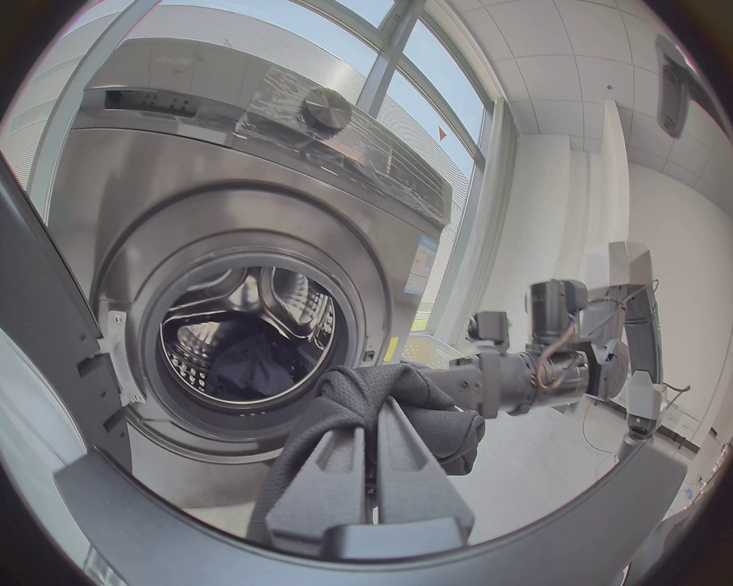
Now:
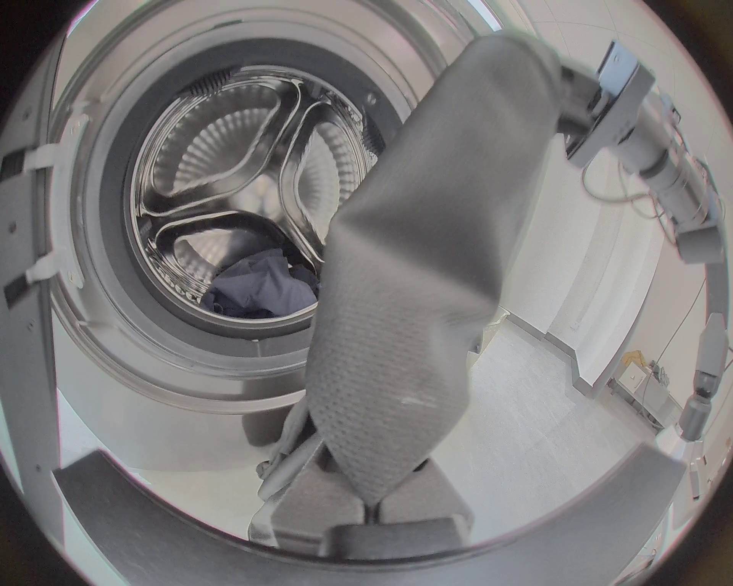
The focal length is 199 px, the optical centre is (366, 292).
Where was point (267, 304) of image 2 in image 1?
[259, 388]
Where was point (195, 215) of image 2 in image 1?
[193, 312]
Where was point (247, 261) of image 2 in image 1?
[239, 348]
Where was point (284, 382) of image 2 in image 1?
[276, 441]
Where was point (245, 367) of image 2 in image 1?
[251, 435]
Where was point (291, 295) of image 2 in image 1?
[275, 380]
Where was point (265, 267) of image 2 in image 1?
[254, 355]
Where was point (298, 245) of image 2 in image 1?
[276, 327]
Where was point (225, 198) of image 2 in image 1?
[216, 300]
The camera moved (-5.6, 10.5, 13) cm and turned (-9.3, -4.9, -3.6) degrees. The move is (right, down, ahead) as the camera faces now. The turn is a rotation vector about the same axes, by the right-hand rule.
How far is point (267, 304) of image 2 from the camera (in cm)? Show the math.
Match in image 1: (259, 388)
Lens distortion: too large to triangulate
Depth ≈ 27.1 cm
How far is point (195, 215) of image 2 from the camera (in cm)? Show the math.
Match in image 1: (193, 312)
Lens distortion: too large to triangulate
Depth ≈ 29.8 cm
